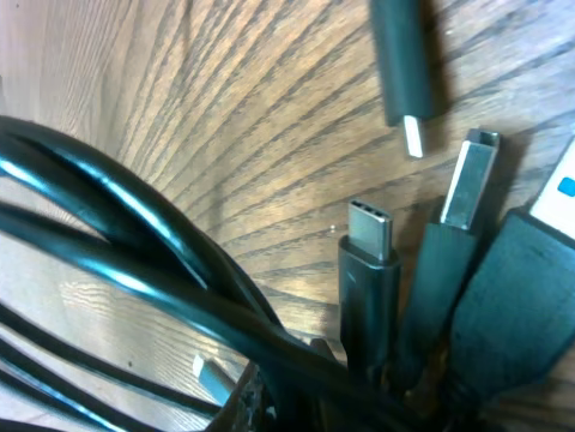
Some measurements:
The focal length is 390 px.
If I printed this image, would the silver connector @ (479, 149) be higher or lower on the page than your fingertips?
higher
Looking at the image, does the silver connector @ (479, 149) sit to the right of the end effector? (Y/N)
Y
